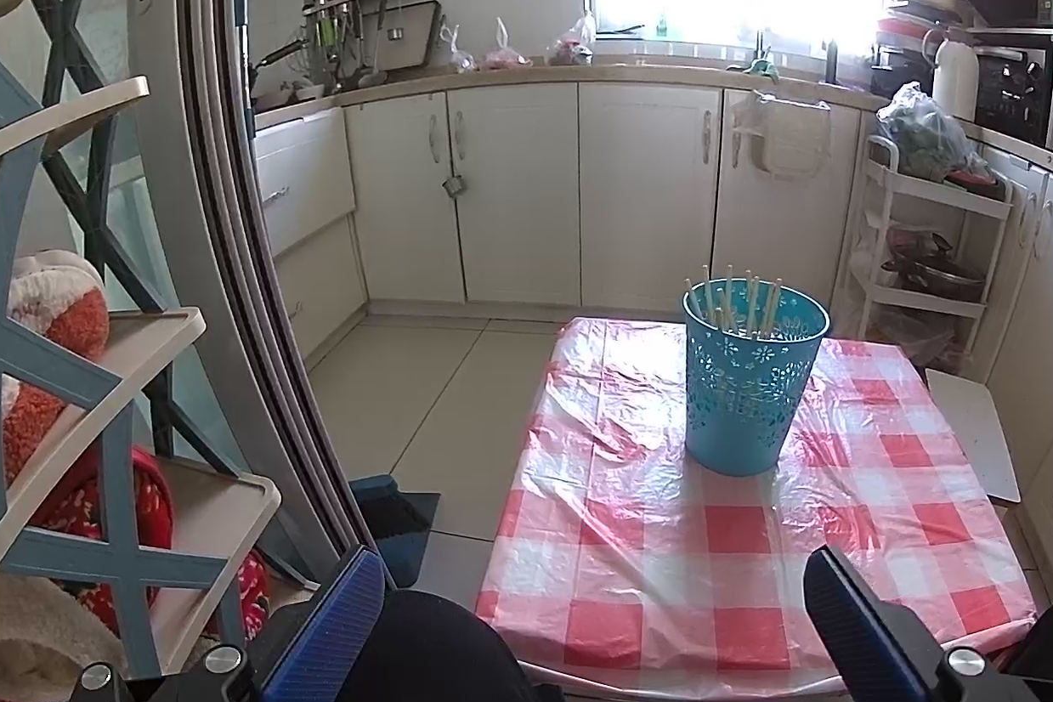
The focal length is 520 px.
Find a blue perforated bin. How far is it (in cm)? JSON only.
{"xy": [752, 381], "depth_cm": 42.4}
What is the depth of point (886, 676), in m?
0.069
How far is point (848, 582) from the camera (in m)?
0.090
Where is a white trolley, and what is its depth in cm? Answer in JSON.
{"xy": [923, 301], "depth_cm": 107.9}
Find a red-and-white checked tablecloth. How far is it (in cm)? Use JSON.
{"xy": [679, 556], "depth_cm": 41.9}
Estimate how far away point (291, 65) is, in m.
1.474
